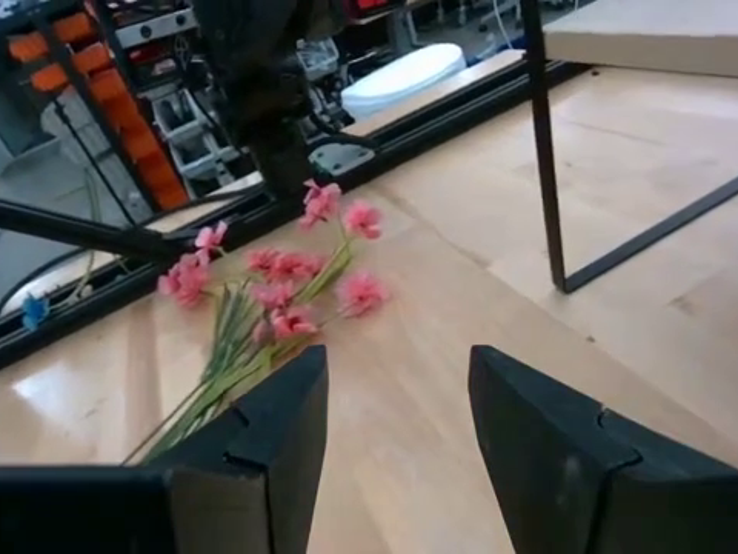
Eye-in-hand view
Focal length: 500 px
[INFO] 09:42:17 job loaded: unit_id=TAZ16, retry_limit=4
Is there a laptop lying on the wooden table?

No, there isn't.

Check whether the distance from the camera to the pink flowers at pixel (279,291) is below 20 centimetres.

No.

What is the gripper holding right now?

The gripper is not holding anything; its jaws are open and empty.

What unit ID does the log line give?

TAZ16

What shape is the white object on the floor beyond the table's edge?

It has a rounded, oval-like shape.

